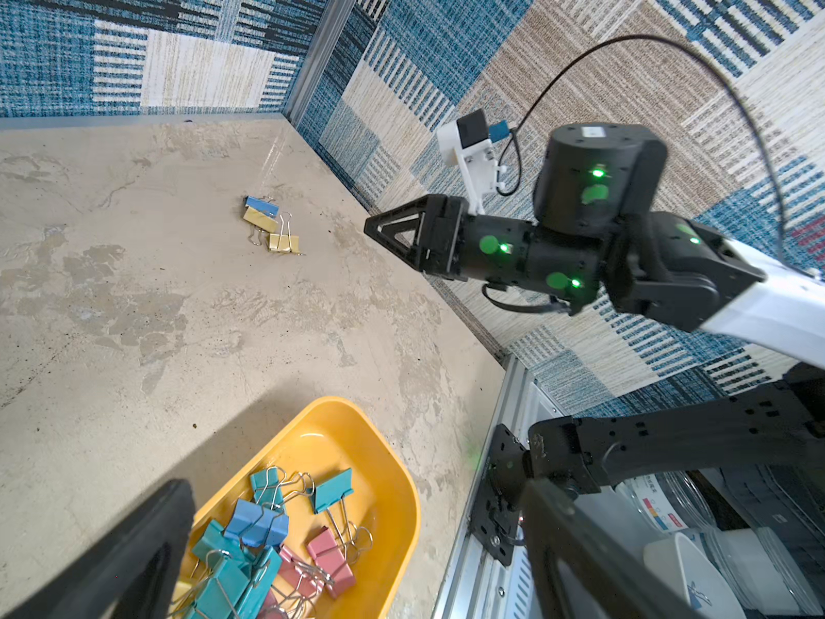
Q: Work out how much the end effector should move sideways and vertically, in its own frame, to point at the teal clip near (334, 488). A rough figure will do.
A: left 3 centimetres, down 25 centimetres
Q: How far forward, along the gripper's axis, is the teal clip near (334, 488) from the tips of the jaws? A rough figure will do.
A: 18 centimetres
